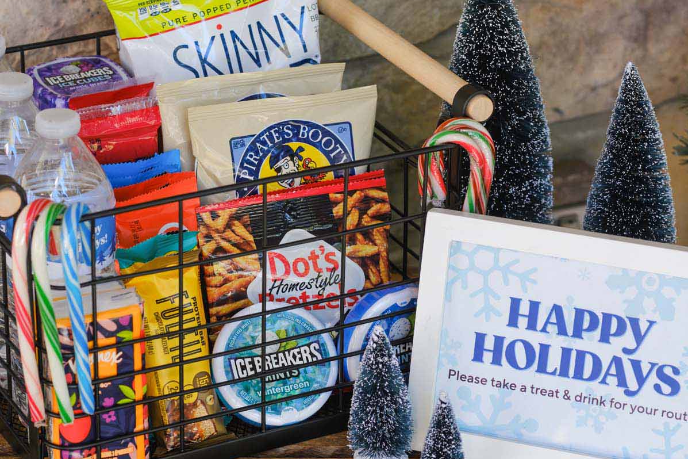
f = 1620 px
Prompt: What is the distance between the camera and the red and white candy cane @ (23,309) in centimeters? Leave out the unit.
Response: 94.8

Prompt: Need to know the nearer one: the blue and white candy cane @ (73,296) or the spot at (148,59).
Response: blue and white candy cane @ (73,296)

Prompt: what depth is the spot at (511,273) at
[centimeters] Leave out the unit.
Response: 104.6

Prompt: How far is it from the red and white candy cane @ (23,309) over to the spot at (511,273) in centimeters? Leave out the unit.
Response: 31.5

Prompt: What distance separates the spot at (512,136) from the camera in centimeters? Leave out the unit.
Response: 119.0

